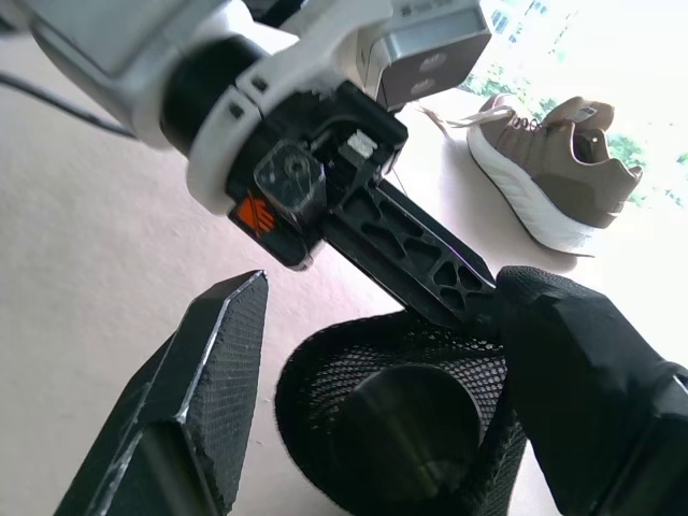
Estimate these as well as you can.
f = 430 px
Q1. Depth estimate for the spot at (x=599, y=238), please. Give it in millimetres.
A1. 392 millimetres

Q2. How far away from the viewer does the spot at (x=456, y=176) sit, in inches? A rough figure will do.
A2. 18 inches

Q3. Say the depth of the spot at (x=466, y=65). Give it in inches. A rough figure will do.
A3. 6 inches

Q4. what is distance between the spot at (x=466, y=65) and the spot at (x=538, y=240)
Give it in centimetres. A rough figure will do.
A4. 30 centimetres

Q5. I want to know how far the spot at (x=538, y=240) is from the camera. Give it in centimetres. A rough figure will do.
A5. 41 centimetres

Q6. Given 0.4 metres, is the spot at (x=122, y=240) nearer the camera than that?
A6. Yes

